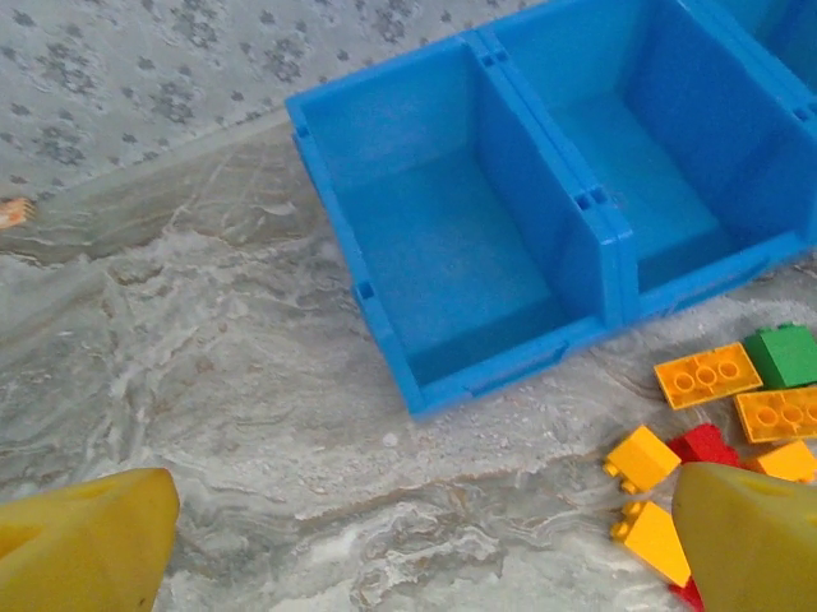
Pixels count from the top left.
Which way, right or left, is the correct direction to pan the camera to centre the blue tray at x=566, y=172?
right
Gust hitting the green brick at x=784, y=351 on its centre-facing side: would it move left or right in the photo?
right
Hooking the orange-yellow brick at x=696, y=379 and towing it leftward across the picture would take it which way, away from the centre or toward the centre?
toward the centre
